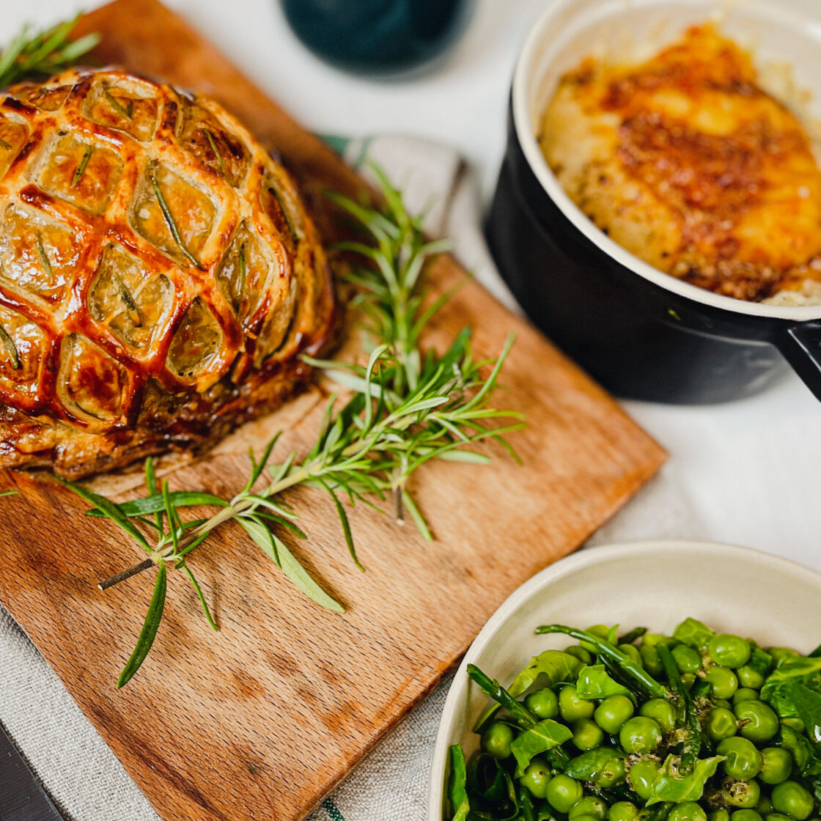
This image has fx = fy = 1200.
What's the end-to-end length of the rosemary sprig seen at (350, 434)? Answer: 146 mm
